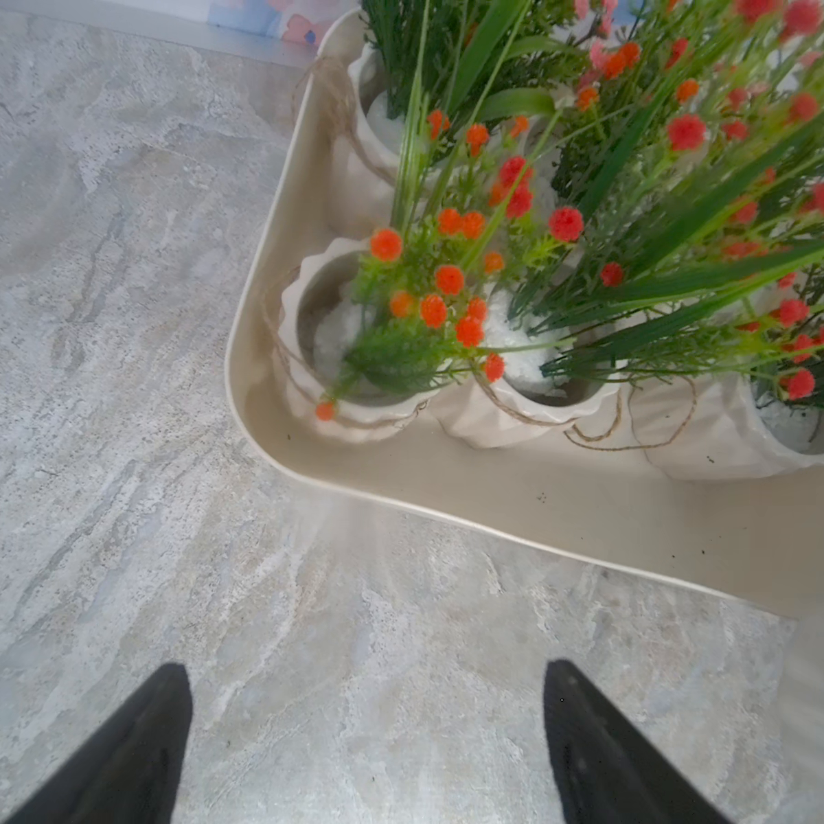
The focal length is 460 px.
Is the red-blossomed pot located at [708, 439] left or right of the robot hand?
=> right
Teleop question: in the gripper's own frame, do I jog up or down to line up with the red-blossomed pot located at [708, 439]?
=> down
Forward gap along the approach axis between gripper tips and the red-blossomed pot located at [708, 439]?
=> 7.0 in
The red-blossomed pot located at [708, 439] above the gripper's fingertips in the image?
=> yes
